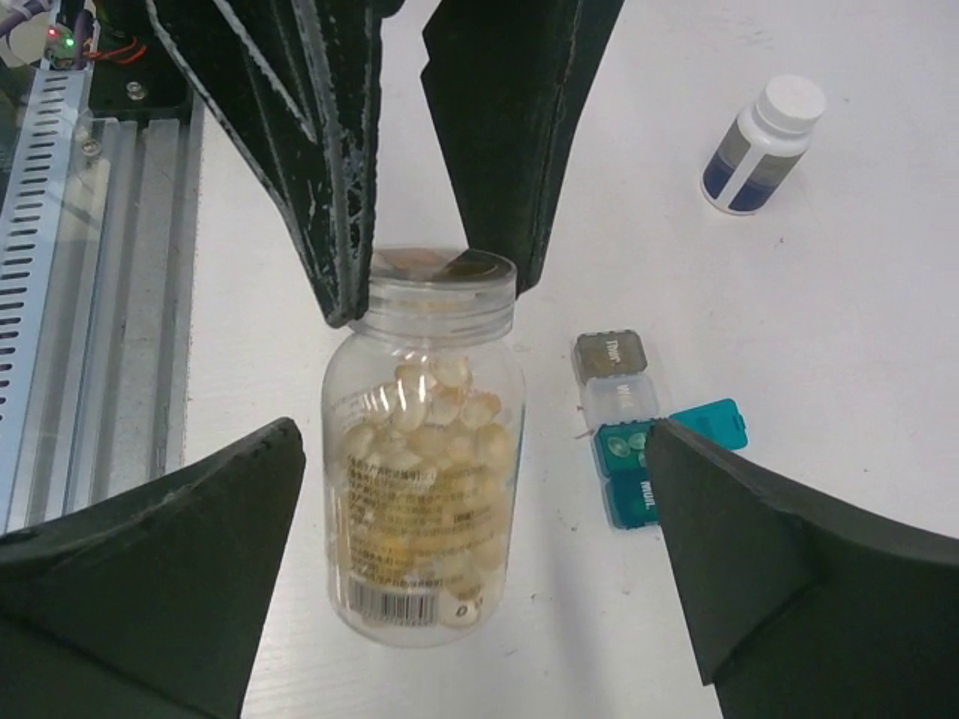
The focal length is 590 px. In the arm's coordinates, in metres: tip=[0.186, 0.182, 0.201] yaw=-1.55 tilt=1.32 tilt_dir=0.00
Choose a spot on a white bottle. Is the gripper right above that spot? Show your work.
White bottle: at (767, 138)
Spot straight below the gripper: (476, 432)
Offset right in the image ≈ 0.194 m
Offset up in the image ≈ 0.239 m
Image right, in the arm's axes = (cos(yaw), sin(yaw)) = (cos(-1.55), sin(-1.55)) = (0.021, -1.000)
Image up, in the arm's axes = (-sin(yaw), cos(yaw)) = (1.000, 0.021)
Move = offset right * image right + offset up * image up = 0.194 * (0.021, -1.000) + 0.239 * (1.000, 0.021) = (0.243, -0.189) m
New position = tip + move = (0.186, 0.182) + (0.243, -0.189) = (0.429, -0.007) m
Distance to move = sqrt(0.243^2 + (-0.189)^2) = 0.308 m
Lined up (within 0.02 m)? 0.308 >= 0.02, so no
